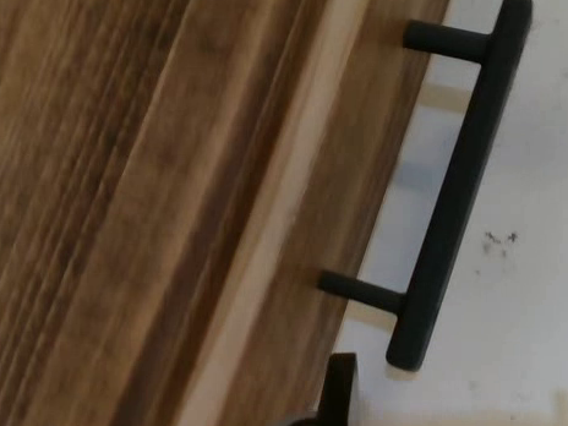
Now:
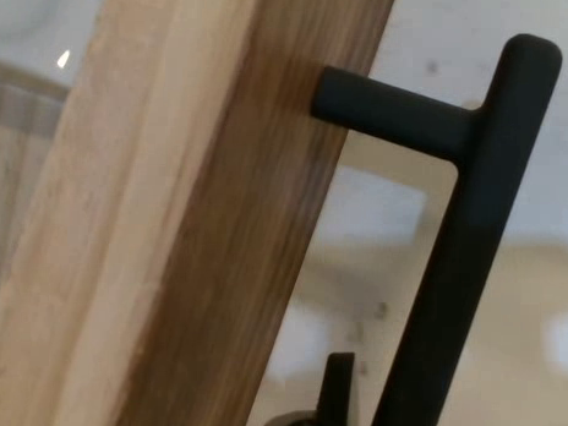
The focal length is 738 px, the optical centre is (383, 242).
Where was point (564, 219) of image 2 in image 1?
out of view
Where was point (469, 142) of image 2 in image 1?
moved
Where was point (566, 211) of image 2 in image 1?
out of view
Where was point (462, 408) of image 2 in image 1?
out of view
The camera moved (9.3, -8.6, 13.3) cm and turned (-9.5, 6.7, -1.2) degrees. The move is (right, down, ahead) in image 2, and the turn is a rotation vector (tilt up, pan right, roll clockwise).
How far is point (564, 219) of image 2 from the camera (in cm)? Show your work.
In image 1: out of view, so can't triangulate
Estimated depth ≈ 24.3 cm
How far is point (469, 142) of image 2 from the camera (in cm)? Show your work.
In image 1: it moved, so can't triangulate
Estimated depth ≈ 17.5 cm
